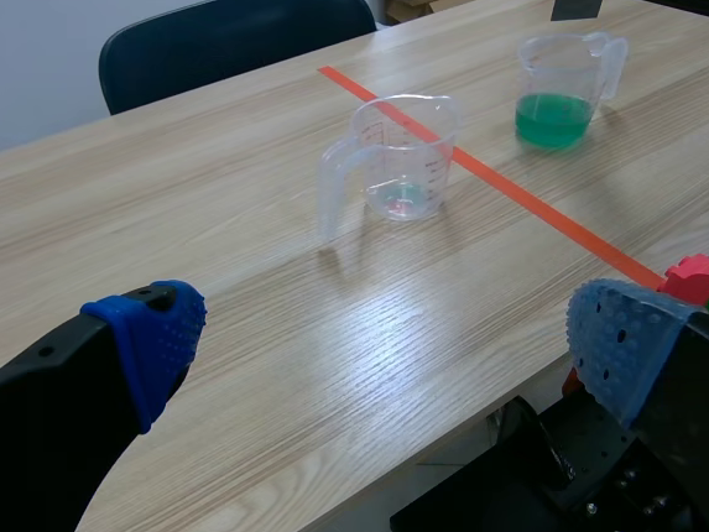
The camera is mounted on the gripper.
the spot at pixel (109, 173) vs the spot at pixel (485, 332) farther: The spot at pixel (109, 173)
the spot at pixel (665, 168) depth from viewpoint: 19 inches
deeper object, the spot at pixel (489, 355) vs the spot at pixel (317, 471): The spot at pixel (489, 355)
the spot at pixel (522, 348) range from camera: 13 inches
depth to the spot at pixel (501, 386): 13 inches
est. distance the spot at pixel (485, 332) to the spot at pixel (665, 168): 11 inches
